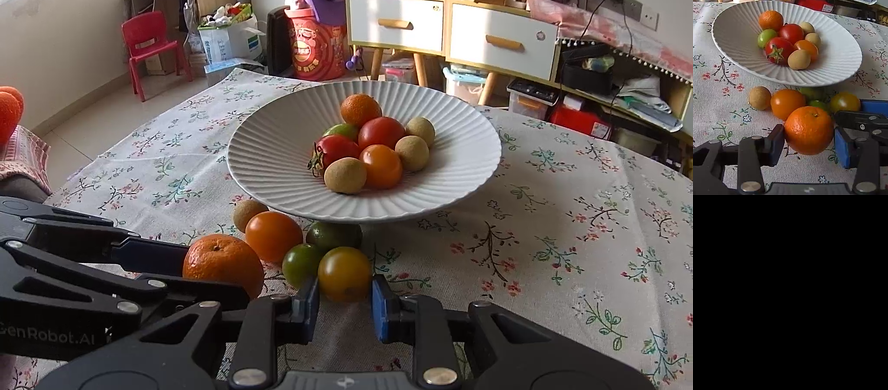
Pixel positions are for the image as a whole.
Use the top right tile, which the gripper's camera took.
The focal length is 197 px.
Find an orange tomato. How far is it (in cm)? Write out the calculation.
Location: (787, 103)
Endpoints: (772, 112), (799, 91)
Apparent span = sqrt((799 - 772)**2 + (112 - 91)**2) = 34 px
Actual span ~ 3.5 cm
Distance from the camera = focal length * actual span / apparent span = 197 * 3.5 / 34 = 20.3 cm
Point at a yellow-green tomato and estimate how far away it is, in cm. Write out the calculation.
Location: (845, 102)
Endpoints: (829, 103), (860, 101)
Apparent span = sqrt((860 - 829)**2 + (103 - 101)**2) = 31 px
Actual span ~ 3.3 cm
Distance from the camera = focal length * actual span / apparent span = 197 * 3.3 / 31 = 21.0 cm
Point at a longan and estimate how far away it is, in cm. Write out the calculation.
Location: (759, 97)
Endpoints: (758, 110), (760, 86)
Apparent span = sqrt((760 - 758)**2 + (110 - 86)**2) = 24 px
Actual span ~ 2.4 cm
Distance from the camera = focal length * actual span / apparent span = 197 * 2.4 / 24 = 19.7 cm
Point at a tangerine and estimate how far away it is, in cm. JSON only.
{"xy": [809, 130], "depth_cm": 13.6}
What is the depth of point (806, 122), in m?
0.139
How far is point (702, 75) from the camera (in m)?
0.210
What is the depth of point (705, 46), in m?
0.242
